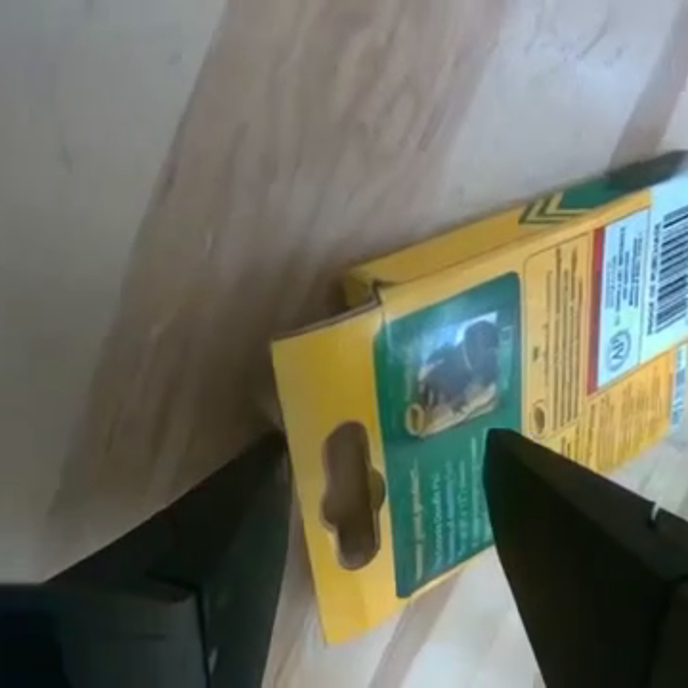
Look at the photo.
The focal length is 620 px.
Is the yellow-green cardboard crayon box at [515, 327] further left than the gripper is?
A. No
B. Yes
A.
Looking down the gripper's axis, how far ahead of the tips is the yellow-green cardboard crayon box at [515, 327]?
0.5 inches
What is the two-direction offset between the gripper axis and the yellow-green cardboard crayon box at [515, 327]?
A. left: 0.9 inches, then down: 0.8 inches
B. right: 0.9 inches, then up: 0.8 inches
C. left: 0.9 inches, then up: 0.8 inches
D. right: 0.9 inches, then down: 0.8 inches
B.
